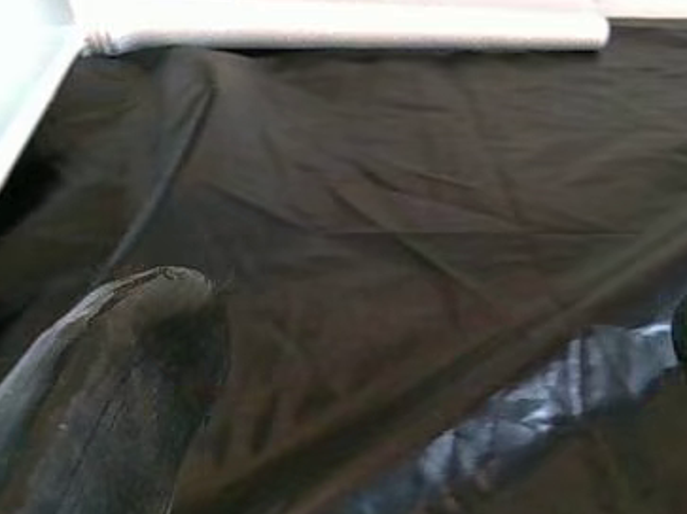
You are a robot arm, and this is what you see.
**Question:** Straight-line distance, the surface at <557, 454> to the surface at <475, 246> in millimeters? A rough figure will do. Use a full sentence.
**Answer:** Going straight from the surface at <557, 454> to the surface at <475, 246> covers 111 mm.

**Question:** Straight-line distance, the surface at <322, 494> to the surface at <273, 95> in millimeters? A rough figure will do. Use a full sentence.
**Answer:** Going straight from the surface at <322, 494> to the surface at <273, 95> covers 275 mm.

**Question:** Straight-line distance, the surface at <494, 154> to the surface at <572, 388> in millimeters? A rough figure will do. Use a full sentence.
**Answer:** Going straight from the surface at <494, 154> to the surface at <572, 388> covers 175 mm.

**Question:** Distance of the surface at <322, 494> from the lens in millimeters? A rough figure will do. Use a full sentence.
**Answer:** Measured from the camera, the surface at <322, 494> is 229 mm away.

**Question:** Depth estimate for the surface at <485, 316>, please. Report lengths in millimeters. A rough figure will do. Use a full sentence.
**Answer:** From the look of it, the surface at <485, 316> is 293 mm from the camera.

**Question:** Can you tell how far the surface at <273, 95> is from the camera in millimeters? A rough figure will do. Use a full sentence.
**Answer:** The estimated depth of the surface at <273, 95> from the camera is 447 mm.

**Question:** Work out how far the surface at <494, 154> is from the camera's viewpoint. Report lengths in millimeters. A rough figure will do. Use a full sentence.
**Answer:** In camera coordinates, the surface at <494, 154> has a depth of 402 mm.

